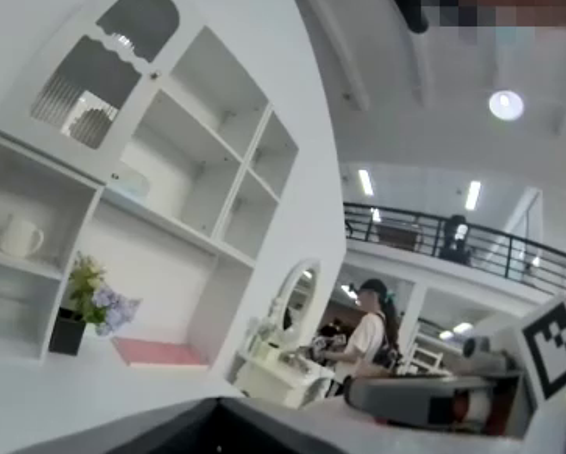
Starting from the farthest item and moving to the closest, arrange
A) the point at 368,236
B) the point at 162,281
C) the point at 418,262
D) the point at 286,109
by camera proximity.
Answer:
the point at 368,236, the point at 418,262, the point at 286,109, the point at 162,281

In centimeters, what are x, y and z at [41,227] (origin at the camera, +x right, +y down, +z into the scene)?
(-75.9, -4.9, 51.1)

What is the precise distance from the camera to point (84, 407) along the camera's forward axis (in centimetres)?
32.0

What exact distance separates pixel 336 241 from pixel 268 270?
1.284 metres

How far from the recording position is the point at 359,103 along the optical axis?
423.8 cm

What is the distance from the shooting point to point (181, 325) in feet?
3.488

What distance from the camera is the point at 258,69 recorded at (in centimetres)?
134.5

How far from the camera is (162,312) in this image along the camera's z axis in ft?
3.168

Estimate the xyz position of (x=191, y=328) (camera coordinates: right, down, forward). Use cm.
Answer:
(-46.9, 53.1, 108.9)

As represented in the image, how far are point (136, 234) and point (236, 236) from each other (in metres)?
0.511

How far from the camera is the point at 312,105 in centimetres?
193.4

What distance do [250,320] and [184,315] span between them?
625 mm

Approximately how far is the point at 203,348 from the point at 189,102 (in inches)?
46.39

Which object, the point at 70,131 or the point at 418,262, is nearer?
the point at 70,131

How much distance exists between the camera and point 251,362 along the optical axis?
1467 mm

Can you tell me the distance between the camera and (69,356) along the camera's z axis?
1.503ft

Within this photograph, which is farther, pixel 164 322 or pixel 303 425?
pixel 164 322

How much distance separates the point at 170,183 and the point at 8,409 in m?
0.968

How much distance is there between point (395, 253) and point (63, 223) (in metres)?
5.087

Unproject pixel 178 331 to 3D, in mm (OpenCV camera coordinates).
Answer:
(-527, 539, 1050)

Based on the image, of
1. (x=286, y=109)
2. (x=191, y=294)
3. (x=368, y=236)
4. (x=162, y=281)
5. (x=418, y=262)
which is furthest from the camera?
(x=368, y=236)

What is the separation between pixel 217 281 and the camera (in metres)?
1.159

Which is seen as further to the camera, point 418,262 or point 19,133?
point 418,262
